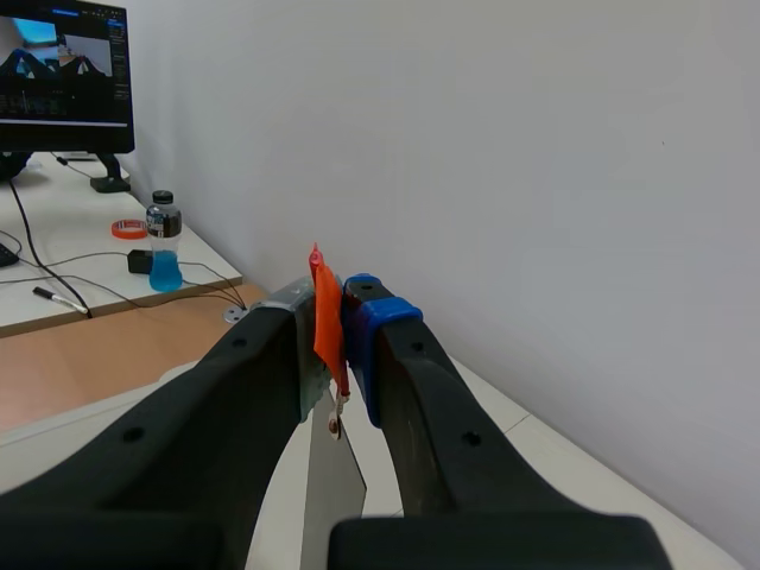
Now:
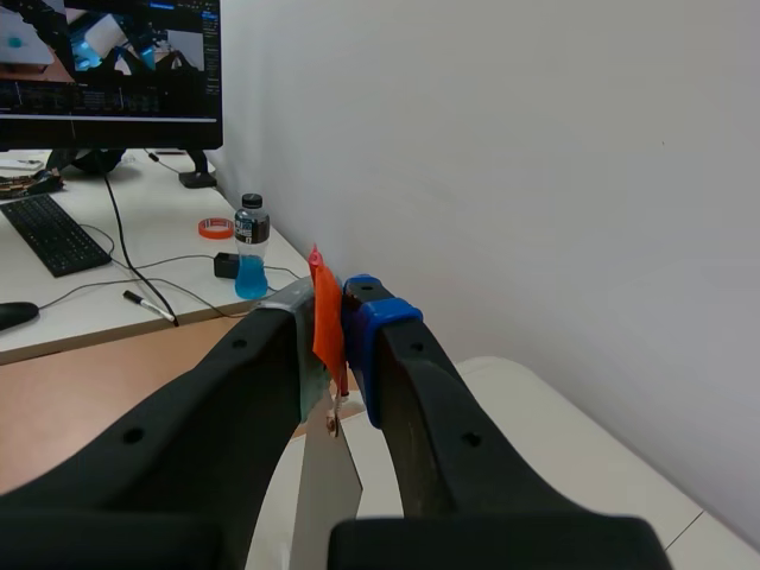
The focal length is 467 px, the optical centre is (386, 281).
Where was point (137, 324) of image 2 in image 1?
[48, 317]
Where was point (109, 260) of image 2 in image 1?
[17, 260]
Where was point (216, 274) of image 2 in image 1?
[130, 270]
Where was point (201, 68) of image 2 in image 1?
[108, 73]
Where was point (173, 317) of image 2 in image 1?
[87, 310]
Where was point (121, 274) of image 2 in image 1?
[30, 273]
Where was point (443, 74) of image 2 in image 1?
[329, 80]
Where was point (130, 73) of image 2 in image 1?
[33, 76]
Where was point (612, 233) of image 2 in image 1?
[463, 207]
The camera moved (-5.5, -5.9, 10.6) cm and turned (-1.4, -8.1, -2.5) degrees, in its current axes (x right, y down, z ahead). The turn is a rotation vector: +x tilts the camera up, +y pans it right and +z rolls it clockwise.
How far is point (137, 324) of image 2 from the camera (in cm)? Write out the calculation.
Same point in image 1: (48, 317)
Lens distortion: small
Corrected for the turn = (48, 317) rotated by (1.4, 8.1, 2.5) degrees = (139, 291)
Disparity in y = 291 - 324 = -33 px
Pixels from centre = 291 - 281 = 10 px
Depth = (focal length · move down - pixels from centre · move ahead) / disparity = (467 · (-5.9) - 10 · 10.6) / (-33) = (-2755.3 - 106) / (-33) = -2861.3 / (-33) = 86.7 cm
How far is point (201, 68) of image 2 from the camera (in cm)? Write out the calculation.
Same point in image 1: (108, 73)
Lens distortion: small
Corrected for the turn = (108, 73) rotated by (1.4, 8.1, 2.5) degrees = (197, 64)
Disparity in x = 197 - 201 = -4 px, too small to triangulate
Depth ≈ 114.2 cm
